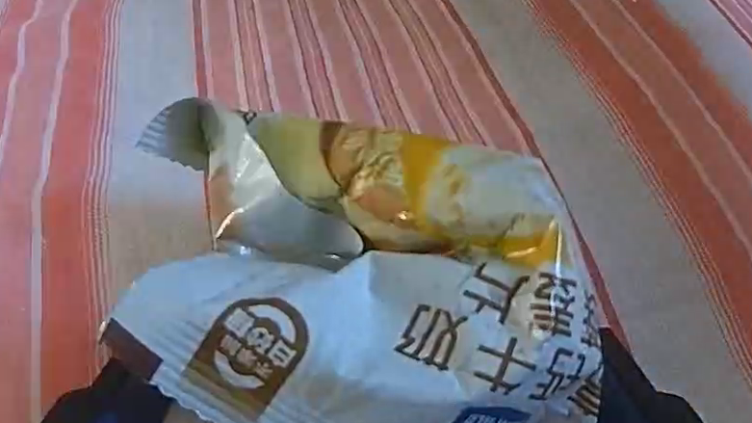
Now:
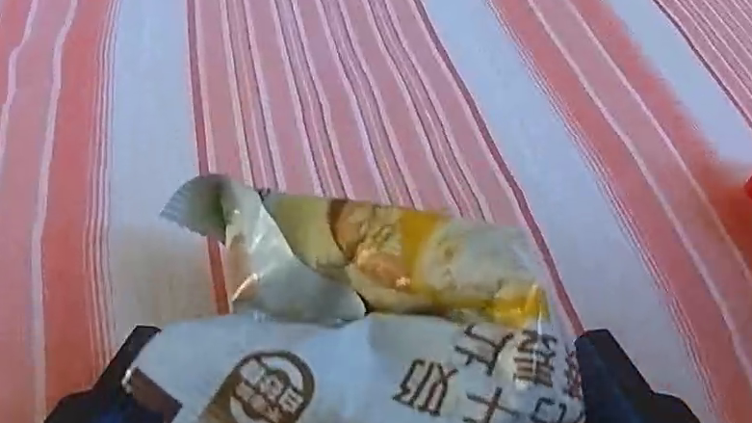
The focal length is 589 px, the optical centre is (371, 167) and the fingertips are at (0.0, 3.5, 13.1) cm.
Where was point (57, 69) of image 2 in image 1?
[64, 39]
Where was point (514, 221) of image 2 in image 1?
[524, 157]
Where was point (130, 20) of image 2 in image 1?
out of view
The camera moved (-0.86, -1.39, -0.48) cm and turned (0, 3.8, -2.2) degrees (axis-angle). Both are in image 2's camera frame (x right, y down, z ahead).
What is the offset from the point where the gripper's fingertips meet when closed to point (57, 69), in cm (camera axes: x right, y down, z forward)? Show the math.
In image 1: (64, 39)
Lens distortion: too large to triangulate
Estimated depth ≈ 16.7 cm
Right of the camera ≈ -10.0 cm
Down from the camera ≈ -3.1 cm
From the fingertips = (right, down, depth) - fingertips = (-10.0, -3.1, 16.7) - (0.0, 3.5, 13.1) = (-10.0, -6.6, 3.6) cm
Between the fingers? no
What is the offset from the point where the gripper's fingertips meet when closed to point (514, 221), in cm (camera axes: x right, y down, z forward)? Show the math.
In image 1: (524, 157)
Lens distortion: small
Corrected for the turn = (524, 157) rotated by (0, -3.8, 2.2) degrees = (483, 162)
Parallax in y = 162 - 221 = -59 px
Pixels from centre = 162 - 167 = -5 px
Depth = (focal length * move down - pixels from centre * move ahead) / parallax = (589 * (-1.39) - (-5) * (-0.48)) / (-59) = (-818.71 - 2.4) / (-59) = -821.11 / (-59) = 13.9 cm
Right of the camera = (x - centre x) * depth / focal length = (514 - 371) * 13.9 / 589 = 3.4 cm
Down from the camera = (y - centre y) * depth / focal length = (221 - 167) * 13.9 / 589 = 1.3 cm
From the fingertips = (right, down, depth) - fingertips = (3.4, 1.3, 13.9) - (0.0, 3.5, 13.1) = (3.4, -2.2, 0.8) cm
Between the fingers? no
